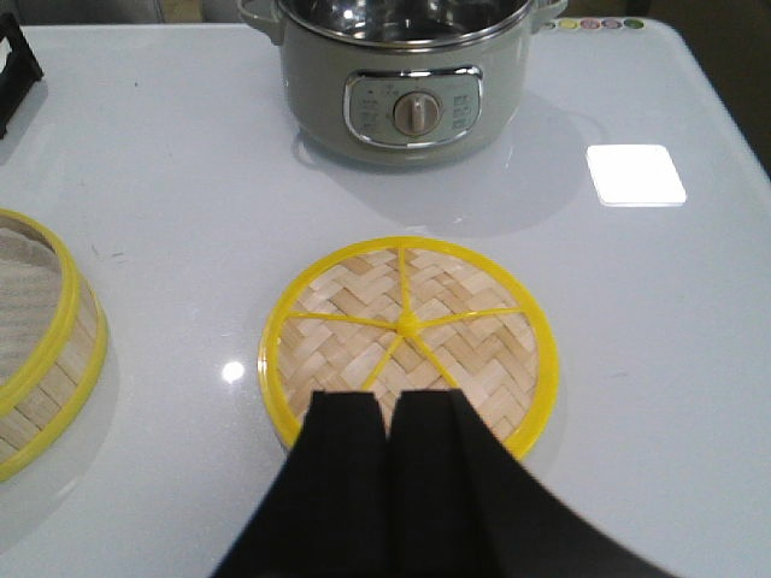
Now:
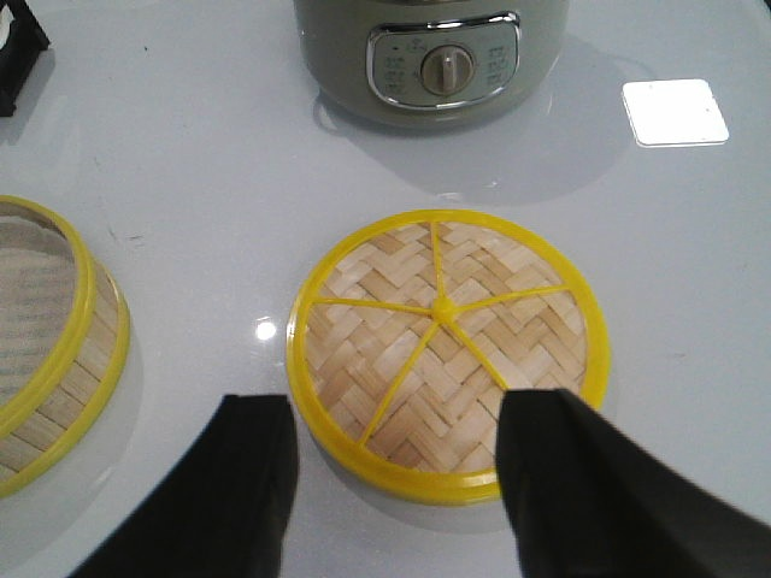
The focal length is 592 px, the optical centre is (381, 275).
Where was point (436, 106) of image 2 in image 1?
[407, 145]
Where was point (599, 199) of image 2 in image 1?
[552, 234]
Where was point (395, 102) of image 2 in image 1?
[369, 140]
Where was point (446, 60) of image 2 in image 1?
[415, 105]
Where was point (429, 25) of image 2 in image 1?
[401, 73]
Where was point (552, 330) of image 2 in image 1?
[506, 347]
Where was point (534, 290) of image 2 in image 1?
[491, 311]
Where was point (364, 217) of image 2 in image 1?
[337, 243]
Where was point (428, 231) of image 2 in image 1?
[396, 256]
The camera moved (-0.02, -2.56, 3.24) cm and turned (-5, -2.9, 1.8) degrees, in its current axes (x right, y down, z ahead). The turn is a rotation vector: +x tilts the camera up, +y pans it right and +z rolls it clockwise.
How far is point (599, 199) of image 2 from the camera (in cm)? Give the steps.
Match in image 1: (552, 234)
Lens distortion: small
Corrected for the turn = (552, 234) rotated by (5, 2.9, -1.8) degrees = (585, 175)
Disparity in y = 175 - 199 = -24 px
Pixels from centre = 175 - 275 = -100 px
Depth = (focal length * move down - pixels from centre * move ahead) / disparity = (592 * (-2.56) - (-100) * 3.24) / (-24) = (-1515.52 - (-324)) / (-24) = -1191.52 / (-24) = 49.6 cm
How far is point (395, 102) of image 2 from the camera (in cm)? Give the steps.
Match in image 1: (369, 140)
Lens distortion: small
Corrected for the turn = (369, 140) rotated by (5, 2.9, -1.8) degrees = (394, 84)
Disparity in y = 84 - 102 = -18 px
Pixels from centre = 84 - 275 = -191 px
Depth = (focal length * move down - pixels from centre * move ahead) / disparity = (592 * (-2.56) - (-191) * 3.24) / (-18) = (-1515.52 - (-618.84)) / (-18) = -896.68 / (-18) = 49.8 cm
